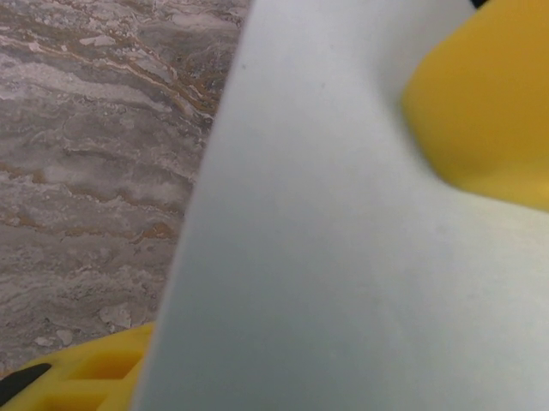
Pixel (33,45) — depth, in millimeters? 161 mm
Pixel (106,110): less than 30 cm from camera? Yes
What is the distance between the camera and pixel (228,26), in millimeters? 210 mm
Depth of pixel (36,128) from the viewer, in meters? 0.140 m
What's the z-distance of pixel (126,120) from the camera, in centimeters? 15.4 cm
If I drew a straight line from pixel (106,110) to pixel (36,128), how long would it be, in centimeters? 2.9 cm
